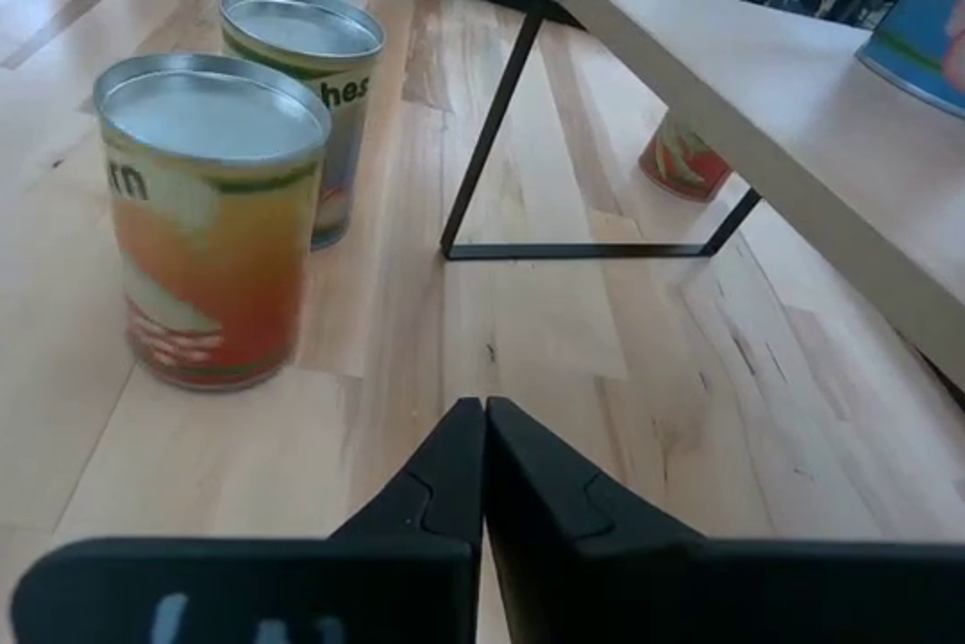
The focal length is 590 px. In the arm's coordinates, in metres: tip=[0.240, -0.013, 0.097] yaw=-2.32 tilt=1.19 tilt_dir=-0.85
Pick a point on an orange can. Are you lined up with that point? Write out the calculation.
Orange can: pixel (208, 219)
Going straight down, the gripper lands at: (382, 625)
Offset right in the image ≈ -0.072 m
Offset up in the image ≈ 0.075 m
Image right, in the arm's axes = (cos(yaw), sin(yaw)) = (cos(-2.32), sin(-2.32)) = (-0.681, -0.732)
Image up, in the arm's axes = (-sin(yaw), cos(yaw)) = (0.732, -0.681)
Move = offset right * image right + offset up * image up = -0.072 * (-0.681, -0.732) + 0.075 * (0.732, -0.681) = (0.104, 0.002) m
Target = tip + move = (0.240, -0.013) + (0.104, 0.002) = (0.344, -0.011) m
Distance to move = sqrt(0.104^2 + 0.002^2) = 0.104 m
Lined up (within 0.02 m)? 0.104 >= 0.02, so no
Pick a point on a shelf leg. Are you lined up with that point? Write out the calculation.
Shelf leg: pixel (488, 133)
Going straight down, the gripper lands at: (382, 625)
Offset right in the image ≈ 0.021 m
Offset up in the image ≈ 0.183 m
Image right, in the arm's axes = (cos(yaw), sin(yaw)) = (cos(-2.32), sin(-2.32)) = (-0.681, -0.732)
Image up, in the arm's axes = (-sin(yaw), cos(yaw)) = (0.732, -0.681)
Move = offset right * image right + offset up * image up = 0.021 * (-0.681, -0.732) + 0.183 * (0.732, -0.681) = (0.120, -0.140) m
Target = tip + move = (0.240, -0.013) + (0.120, -0.140) = (0.360, -0.153) m
Distance to move = sqrt(0.120^2 + (-0.140)^2) = 0.184 m
Lined up (within 0.02 m)? 0.184 >= 0.02, so no
